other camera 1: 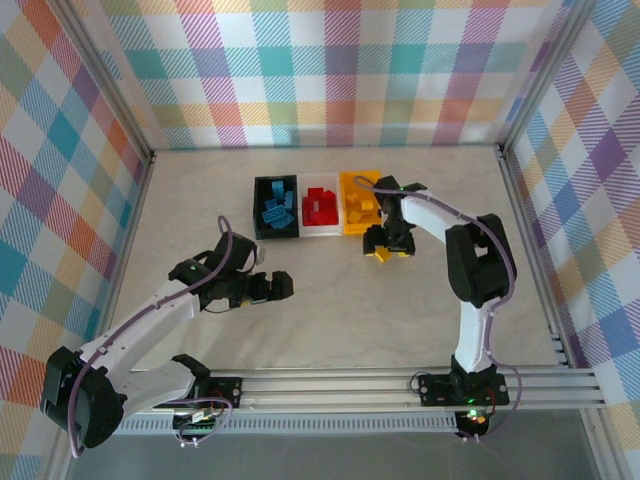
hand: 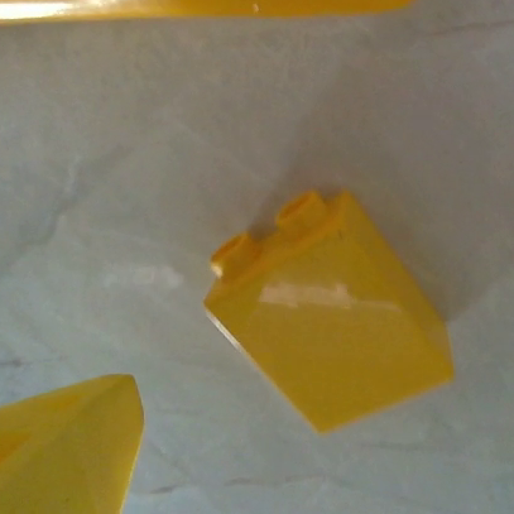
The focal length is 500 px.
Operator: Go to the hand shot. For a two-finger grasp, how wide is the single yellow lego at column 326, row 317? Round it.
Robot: ~3 centimetres
